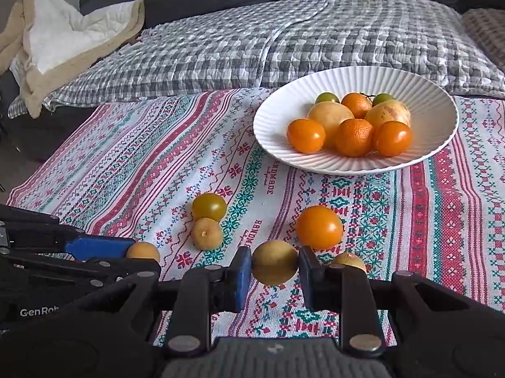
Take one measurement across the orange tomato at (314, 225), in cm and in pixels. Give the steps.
Real span ≈ 3.7 cm
Endpoints: (297, 217), (341, 238)
Span in pixels = √((341 − 297)² + (238 − 217)²) = 49 px
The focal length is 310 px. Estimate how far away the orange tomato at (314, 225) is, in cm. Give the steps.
Distance from the camera = focal length × real span / span in pixels = 310 × 3.7 / 49 = 23.4 cm
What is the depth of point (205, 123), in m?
0.42
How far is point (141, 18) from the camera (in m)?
1.03
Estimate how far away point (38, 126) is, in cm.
90.2
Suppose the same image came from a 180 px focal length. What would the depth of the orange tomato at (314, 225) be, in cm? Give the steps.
Distance from the camera = focal length × real span / span in pixels = 180 × 3.7 / 49 = 13.6 cm
